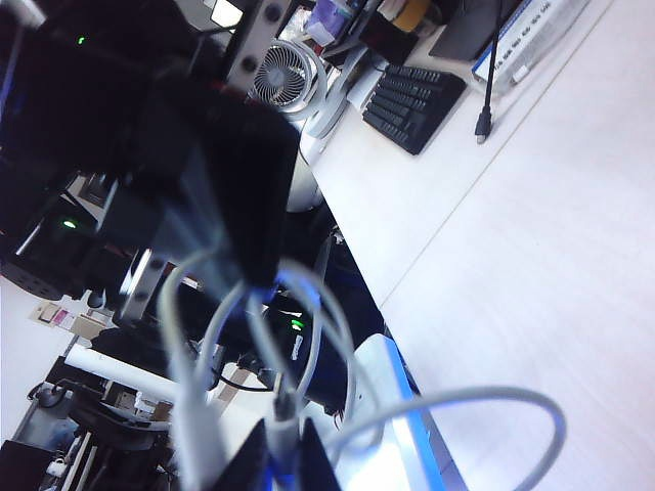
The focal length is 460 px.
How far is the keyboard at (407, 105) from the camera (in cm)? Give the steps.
Physical size ~ 13.5 cm
Opposite edges: (387, 136), (430, 70)
Size in pixels = sqrt((430 - 387)**2 + (136 - 70)**2) = 79 px
Depth = focal length * physical size / size in pixels = 460 * 13.5 / 79 = 78.6 cm
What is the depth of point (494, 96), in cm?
64.0
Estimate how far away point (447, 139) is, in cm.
70.7
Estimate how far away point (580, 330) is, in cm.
35.3
